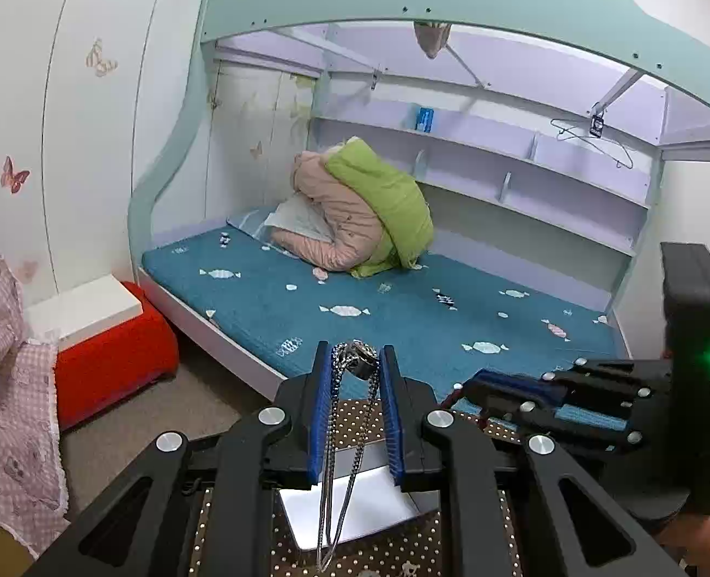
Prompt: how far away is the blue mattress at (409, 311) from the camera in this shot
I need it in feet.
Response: Approximately 4.0 ft.

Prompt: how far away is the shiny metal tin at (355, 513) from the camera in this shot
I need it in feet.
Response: Approximately 0.8 ft.

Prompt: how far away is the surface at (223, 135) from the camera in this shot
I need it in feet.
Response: Approximately 4.5 ft.

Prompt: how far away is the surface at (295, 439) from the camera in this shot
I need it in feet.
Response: Approximately 0.2 ft.

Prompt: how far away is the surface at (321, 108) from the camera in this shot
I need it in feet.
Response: Approximately 5.9 ft.

